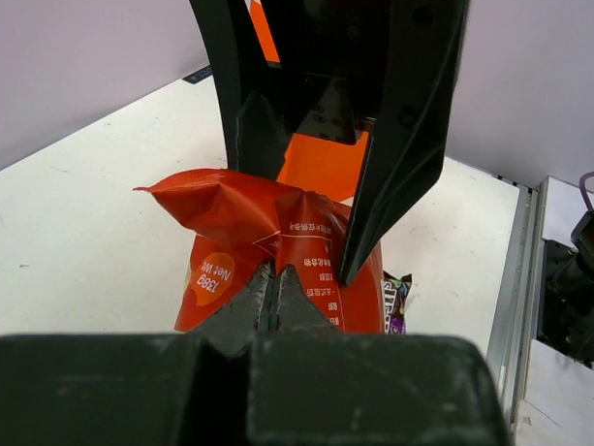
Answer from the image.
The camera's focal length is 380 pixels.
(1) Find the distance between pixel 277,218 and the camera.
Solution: 136 mm.
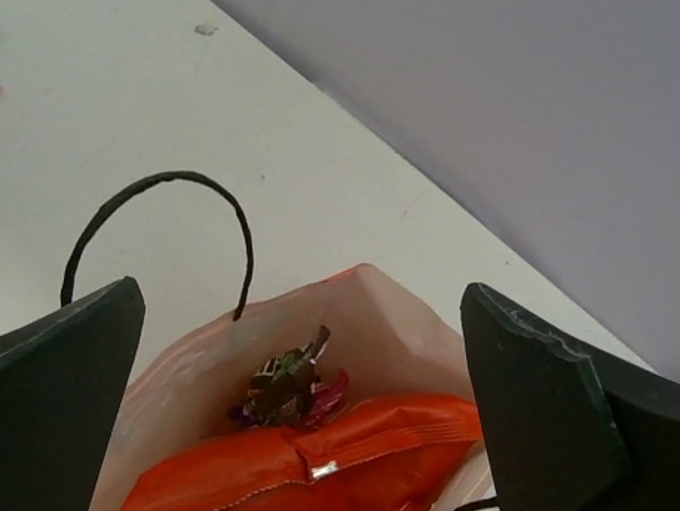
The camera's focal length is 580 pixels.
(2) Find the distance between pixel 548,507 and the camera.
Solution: 97 mm.
